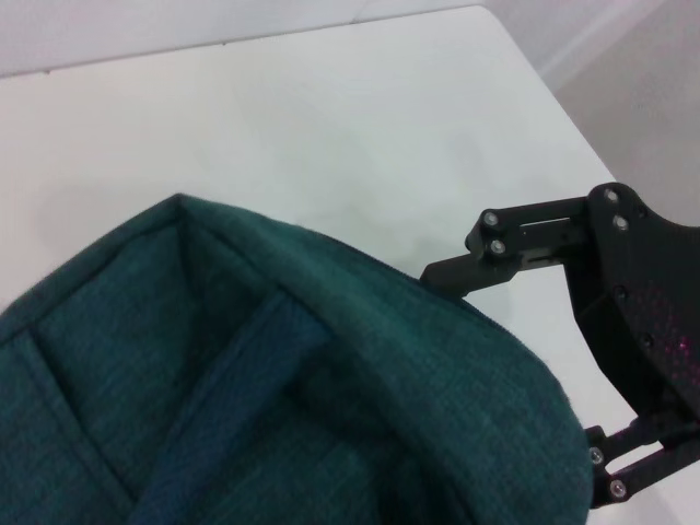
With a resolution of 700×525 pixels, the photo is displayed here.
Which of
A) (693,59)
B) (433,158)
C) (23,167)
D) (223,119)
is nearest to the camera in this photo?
(23,167)

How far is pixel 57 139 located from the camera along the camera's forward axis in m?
0.372

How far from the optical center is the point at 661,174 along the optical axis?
4.799 ft

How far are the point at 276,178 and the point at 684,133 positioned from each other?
1.233 meters

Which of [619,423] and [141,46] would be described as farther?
[619,423]

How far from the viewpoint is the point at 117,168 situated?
38.5 cm

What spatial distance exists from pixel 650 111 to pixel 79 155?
133.7 cm

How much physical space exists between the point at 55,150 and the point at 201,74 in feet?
0.408

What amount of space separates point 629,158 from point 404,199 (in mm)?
1148

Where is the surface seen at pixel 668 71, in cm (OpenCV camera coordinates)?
(66.1, -39.5, 136.6)

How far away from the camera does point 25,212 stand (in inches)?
13.50

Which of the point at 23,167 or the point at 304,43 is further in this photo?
the point at 304,43

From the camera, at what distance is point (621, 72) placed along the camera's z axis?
1417 millimetres

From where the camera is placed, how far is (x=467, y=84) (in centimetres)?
64.3

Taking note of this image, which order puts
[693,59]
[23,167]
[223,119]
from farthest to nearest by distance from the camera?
1. [693,59]
2. [223,119]
3. [23,167]

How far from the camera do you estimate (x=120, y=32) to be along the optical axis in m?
0.397

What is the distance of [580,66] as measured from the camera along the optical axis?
4.567ft

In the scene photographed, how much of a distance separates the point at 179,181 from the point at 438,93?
0.293 m

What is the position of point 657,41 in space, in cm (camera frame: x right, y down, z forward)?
(63.3, -45.2, 135.2)

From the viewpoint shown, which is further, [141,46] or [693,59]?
[693,59]

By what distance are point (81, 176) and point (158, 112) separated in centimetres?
7.4

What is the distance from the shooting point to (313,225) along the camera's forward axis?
0.450m

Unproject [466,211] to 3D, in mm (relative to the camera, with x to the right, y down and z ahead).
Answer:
(102, -45, 552)
